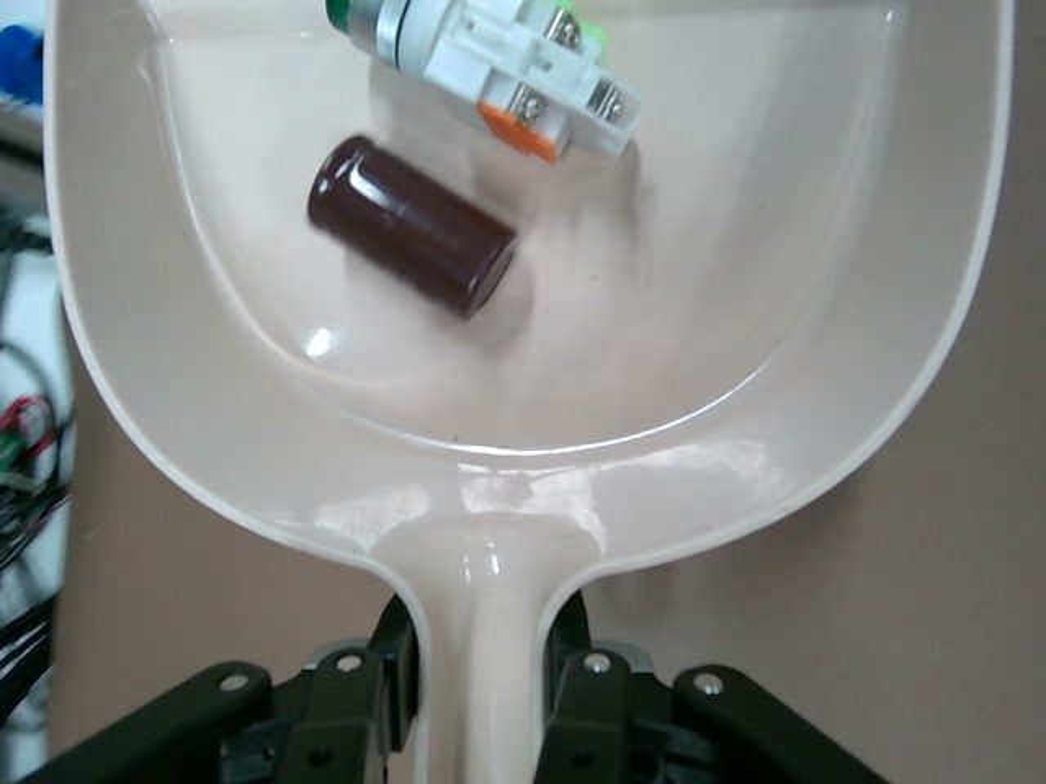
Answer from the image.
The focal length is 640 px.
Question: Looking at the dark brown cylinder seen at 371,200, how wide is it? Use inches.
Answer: 1.2 inches

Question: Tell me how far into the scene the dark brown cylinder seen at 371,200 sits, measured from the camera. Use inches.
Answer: 7.7 inches

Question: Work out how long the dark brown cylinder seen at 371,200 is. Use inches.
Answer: 2.6 inches

